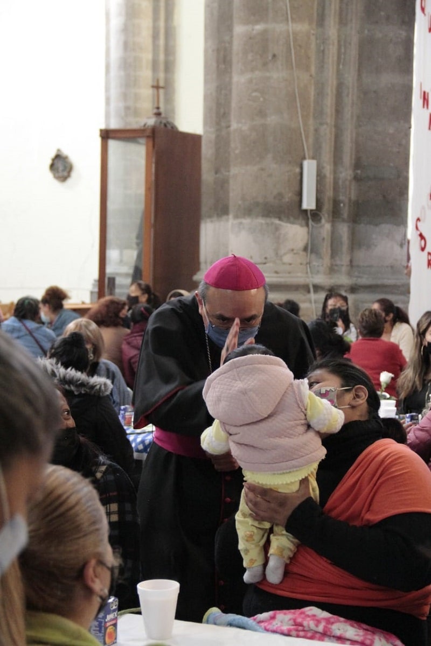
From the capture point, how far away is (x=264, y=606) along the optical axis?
2.73m

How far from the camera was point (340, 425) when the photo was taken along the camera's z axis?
2.69 m

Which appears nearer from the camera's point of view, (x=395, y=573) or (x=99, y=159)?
(x=395, y=573)

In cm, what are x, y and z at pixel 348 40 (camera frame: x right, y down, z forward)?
(129, -274, 881)

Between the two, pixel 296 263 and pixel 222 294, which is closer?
pixel 222 294

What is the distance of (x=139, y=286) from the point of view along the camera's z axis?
9359 mm

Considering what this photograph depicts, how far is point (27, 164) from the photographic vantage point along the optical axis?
16.9 meters

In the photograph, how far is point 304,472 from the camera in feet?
8.73

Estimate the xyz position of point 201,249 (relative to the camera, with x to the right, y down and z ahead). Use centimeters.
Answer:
(-14, -75, 925)

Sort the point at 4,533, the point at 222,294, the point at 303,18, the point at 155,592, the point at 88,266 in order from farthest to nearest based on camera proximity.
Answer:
the point at 88,266
the point at 303,18
the point at 222,294
the point at 155,592
the point at 4,533

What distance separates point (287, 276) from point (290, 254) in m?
0.22

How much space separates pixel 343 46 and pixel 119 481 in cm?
673

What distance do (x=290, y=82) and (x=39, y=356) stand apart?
3414 millimetres

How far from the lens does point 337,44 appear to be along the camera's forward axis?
8.77 m

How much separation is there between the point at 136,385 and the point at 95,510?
1.92 m

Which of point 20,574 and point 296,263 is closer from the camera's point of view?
point 20,574

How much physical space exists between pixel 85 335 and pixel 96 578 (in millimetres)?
4426

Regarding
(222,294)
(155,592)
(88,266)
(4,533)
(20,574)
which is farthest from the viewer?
(88,266)

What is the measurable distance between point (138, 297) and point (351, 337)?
2327mm

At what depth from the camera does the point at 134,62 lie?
1438 cm

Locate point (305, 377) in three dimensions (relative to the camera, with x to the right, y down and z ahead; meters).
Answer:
(0.32, 0.19, 3.25)

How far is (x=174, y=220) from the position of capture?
11.1 metres

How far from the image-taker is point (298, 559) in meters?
2.69
